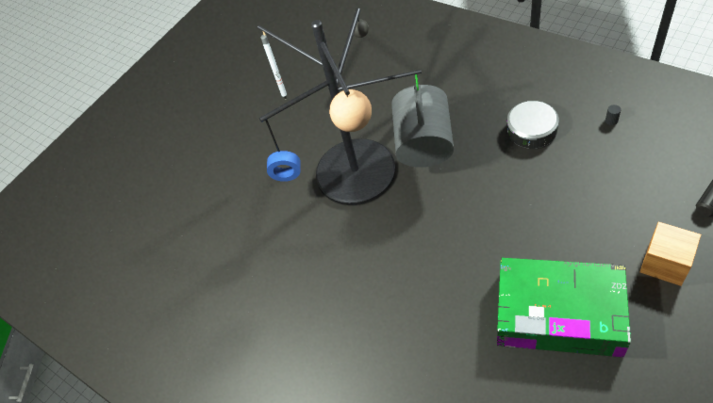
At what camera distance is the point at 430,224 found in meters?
1.069

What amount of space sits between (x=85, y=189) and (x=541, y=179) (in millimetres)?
843

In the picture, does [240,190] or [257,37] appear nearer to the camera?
[240,190]

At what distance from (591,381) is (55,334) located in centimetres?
83.6

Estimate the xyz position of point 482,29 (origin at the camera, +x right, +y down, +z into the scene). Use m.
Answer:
(0.253, -0.345, 1.311)

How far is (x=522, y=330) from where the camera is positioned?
88.6 centimetres

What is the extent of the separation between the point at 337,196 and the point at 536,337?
1.335 ft

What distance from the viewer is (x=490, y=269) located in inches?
39.58

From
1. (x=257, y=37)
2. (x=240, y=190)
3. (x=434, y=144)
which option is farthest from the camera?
(x=257, y=37)

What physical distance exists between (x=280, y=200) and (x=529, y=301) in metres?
0.467

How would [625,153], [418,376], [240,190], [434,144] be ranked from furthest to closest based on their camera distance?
[240,190], [625,153], [434,144], [418,376]

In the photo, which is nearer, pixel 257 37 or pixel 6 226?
pixel 6 226

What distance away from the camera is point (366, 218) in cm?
109.6

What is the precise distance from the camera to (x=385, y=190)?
1116 millimetres

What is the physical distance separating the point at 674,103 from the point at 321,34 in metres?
0.646

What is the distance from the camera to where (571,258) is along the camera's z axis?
995 mm

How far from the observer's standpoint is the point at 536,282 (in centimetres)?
92.2

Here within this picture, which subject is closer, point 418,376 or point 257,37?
point 418,376

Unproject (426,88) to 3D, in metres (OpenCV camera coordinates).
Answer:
(0.111, -0.179, 1.035)

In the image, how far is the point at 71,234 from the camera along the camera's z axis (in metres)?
1.179

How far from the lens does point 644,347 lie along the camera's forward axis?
2.957 ft

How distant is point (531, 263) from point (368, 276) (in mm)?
252

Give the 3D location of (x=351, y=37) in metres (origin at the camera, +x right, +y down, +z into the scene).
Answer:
(-0.008, -0.257, 1.016)
